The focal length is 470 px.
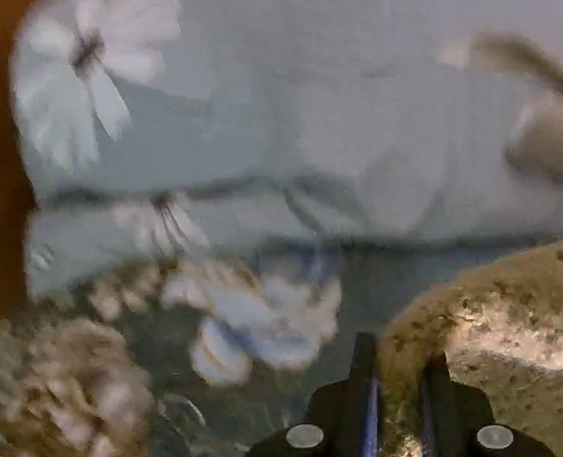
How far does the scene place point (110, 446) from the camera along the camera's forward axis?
38.1 centimetres

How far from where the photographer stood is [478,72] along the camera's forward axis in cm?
50.2

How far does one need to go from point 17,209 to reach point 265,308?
389 mm

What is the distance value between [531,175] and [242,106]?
0.289 meters

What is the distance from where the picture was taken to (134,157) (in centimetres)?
47.3

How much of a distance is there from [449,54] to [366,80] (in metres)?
0.145

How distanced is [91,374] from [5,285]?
21.5cm

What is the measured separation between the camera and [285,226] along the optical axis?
1.512 ft

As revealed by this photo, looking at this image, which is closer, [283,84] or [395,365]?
[395,365]

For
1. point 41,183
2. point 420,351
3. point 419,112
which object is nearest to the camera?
point 420,351

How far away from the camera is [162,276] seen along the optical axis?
50.8cm

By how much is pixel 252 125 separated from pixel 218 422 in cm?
27.5

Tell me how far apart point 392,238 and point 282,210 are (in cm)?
11.2

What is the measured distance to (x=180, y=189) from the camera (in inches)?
19.21

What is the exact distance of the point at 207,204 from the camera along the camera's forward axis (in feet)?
1.581

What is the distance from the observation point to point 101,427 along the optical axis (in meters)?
0.396

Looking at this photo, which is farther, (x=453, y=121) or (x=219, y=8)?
(x=219, y=8)

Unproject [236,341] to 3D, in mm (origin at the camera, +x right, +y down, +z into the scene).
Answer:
(-44, 105, 430)

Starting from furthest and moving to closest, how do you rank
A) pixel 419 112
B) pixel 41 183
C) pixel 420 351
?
pixel 41 183 > pixel 419 112 > pixel 420 351

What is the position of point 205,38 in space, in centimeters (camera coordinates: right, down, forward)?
(-9.4, -21.3, 49.6)

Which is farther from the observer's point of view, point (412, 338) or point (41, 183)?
point (41, 183)

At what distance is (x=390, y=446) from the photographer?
99 millimetres

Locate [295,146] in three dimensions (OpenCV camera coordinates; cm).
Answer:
(1.2, -7.6, 43.5)
